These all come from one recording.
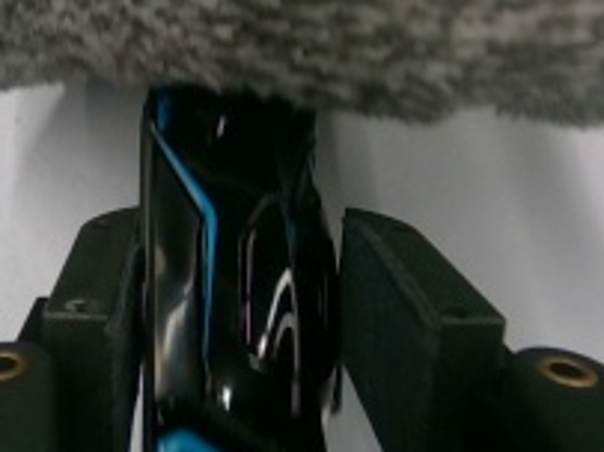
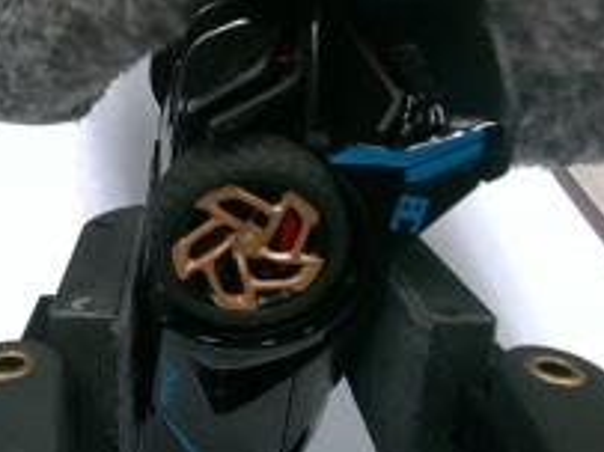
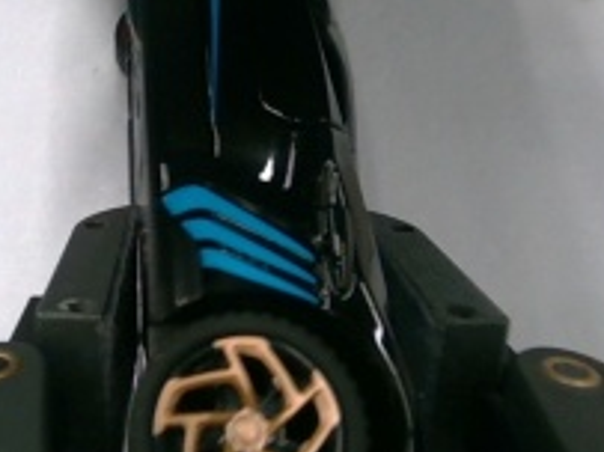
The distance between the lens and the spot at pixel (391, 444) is 7.2 centimetres.
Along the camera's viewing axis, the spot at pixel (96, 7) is 15.6 centimetres out.
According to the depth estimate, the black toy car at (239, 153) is 8.3 centimetres from the camera.
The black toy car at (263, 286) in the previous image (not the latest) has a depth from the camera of 7.4 centimetres.
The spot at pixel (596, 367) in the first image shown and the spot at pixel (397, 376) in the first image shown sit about 2.1 centimetres from each other.
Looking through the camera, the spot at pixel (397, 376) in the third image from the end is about 8.2 centimetres away.
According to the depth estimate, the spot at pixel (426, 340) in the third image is 7.6 centimetres from the camera.
